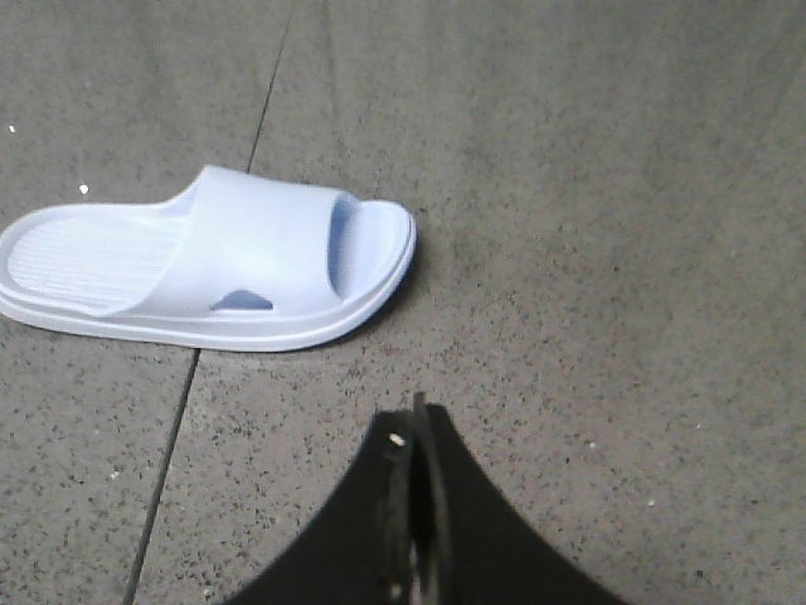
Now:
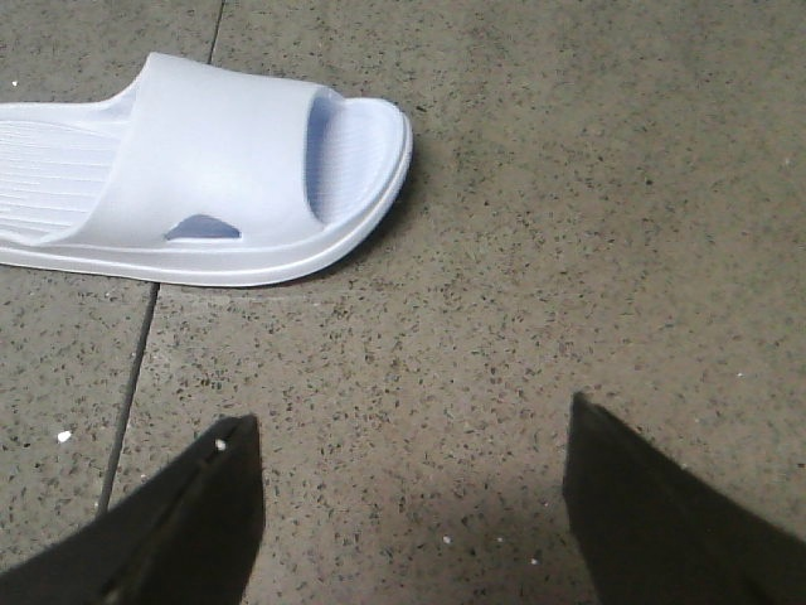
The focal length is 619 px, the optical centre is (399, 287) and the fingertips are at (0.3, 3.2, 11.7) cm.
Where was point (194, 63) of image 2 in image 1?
[241, 173]
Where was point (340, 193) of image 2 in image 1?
[356, 275]
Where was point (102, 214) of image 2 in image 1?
[160, 290]
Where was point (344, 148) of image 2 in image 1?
[360, 239]
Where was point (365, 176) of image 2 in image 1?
[377, 261]
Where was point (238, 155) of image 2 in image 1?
[274, 244]
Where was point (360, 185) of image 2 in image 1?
[373, 269]
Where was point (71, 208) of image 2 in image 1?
[132, 286]
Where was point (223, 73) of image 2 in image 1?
[264, 182]
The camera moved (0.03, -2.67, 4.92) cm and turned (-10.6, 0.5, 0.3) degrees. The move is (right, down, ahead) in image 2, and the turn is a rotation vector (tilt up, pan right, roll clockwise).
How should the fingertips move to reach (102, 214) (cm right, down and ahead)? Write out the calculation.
Match in image 1: (160, 290)
Lens distortion: small
Without the rotation = (160, 290) rotated by (10.6, -0.5, -0.3) degrees = (150, 175)
Disparity in x = 150 − 102 = 48 px
Pixels from centre = 150 − 399 = -249 px
Depth = (focal length × move right − pixels from centre × move ahead) / disparity = (619 × 0.03 − (-249) × 4.92) / 48 = (18.57 − (-1225.08)) / 48 = 1243.65 / 48 = 25.9 cm
Right of the camera ≈ -12.3 cm
Down from the camera ≈ -3.0 cm
Offset = (right, down, depth) − fingertips = (-12.3, -3.0, 25.9) − (0.3, 3.2, 11.7) = (-12.6, -6.2, 14.2) cm
Between the fingers? no
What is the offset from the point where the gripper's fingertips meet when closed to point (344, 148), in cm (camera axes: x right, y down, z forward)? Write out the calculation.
Match in image 1: (360, 239)
Lens distortion: small
Without the rotation = (360, 239) rotated by (10.6, -0.5, -0.3) degrees = (353, 121)
Disparity in y = 121 − 148 = -27 px
Pixels from centre = 121 − 287 = -166 px
Depth = (focal length × move down − pixels from centre × move ahead) / disparity = (619 × (-2.67) − (-166) × 4.92) / (-27) = (-1652.73 − (-816.72)) / (-27) = -836.01 / (-27) = 31.0 cm
Right of the camera = (x − centre x) × depth / focal length = (344 − 399) × 31.0 / 619 = -2.8 cm
Down from the camera = (y − centre y) × depth / focal length = (148 − 287) × 31.0 / 619 = -7.0 cm
Offset = (right, down, depth) − fingertips = (-2.8, -7.0, 31.0) − (0.3, 3.2, 11.7) = (-3.1, -10.2, 19.3) cm
Between the fingers? no
